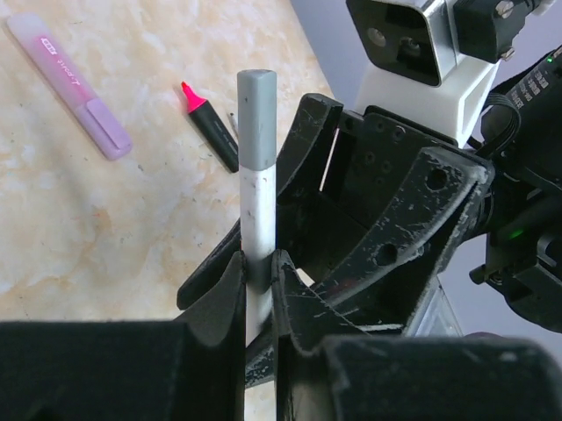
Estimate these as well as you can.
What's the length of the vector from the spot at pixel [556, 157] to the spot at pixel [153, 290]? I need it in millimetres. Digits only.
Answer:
268
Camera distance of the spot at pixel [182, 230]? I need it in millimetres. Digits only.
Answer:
325
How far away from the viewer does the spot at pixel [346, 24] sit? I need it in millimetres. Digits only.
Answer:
607
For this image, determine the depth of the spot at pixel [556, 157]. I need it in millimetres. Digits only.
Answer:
186
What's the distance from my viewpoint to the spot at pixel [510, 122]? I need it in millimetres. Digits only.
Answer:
191
